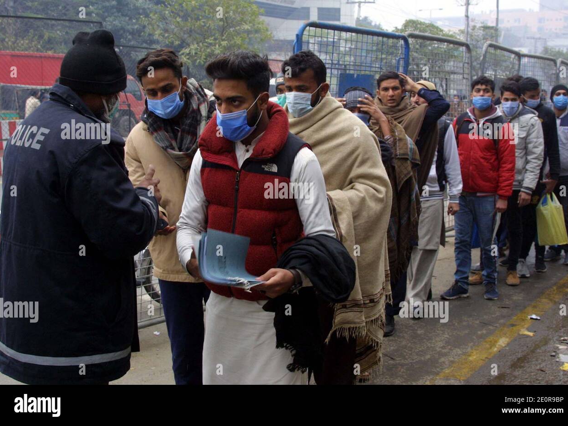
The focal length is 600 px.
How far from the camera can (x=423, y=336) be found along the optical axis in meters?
4.93

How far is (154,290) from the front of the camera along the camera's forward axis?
16.5 feet

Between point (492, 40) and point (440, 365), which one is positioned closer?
point (440, 365)

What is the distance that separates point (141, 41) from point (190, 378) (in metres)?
26.5

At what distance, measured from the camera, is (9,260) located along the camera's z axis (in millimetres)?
2278

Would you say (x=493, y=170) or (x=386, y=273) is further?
(x=493, y=170)

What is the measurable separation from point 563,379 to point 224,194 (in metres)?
3.02

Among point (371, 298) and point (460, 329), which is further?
point (460, 329)

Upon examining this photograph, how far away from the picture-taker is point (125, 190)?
2.24 m

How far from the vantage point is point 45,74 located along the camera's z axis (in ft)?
56.6

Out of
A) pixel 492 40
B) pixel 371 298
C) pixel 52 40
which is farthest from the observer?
pixel 492 40

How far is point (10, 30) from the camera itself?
63.0 ft

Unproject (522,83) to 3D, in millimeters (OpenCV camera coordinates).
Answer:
(2770, -1496, 6970)

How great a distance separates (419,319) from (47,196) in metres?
3.93

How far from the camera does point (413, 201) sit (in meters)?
4.13

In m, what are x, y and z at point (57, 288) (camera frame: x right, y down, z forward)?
(-0.82, 0.27, 2.20)

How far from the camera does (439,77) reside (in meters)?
7.00

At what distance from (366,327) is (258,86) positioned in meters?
1.31

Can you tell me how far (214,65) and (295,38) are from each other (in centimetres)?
269

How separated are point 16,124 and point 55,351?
47.1 ft

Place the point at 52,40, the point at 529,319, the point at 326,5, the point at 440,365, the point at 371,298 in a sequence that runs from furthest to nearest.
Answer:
1. the point at 326,5
2. the point at 52,40
3. the point at 529,319
4. the point at 440,365
5. the point at 371,298

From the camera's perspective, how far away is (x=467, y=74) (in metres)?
7.59

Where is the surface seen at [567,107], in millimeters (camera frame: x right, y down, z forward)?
(3644, -1354, 7729)
